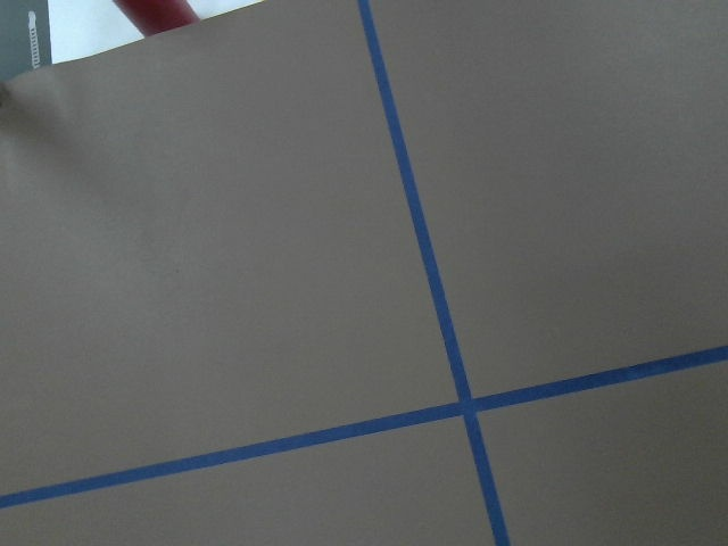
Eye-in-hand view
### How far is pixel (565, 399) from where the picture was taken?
Roughly 15 inches

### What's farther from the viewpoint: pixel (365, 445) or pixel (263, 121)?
Pixel (263, 121)

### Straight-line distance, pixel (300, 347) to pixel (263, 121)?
Roughly 8 inches

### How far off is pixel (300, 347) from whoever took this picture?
Roughly 16 inches

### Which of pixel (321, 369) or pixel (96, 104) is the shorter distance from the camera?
Pixel (321, 369)

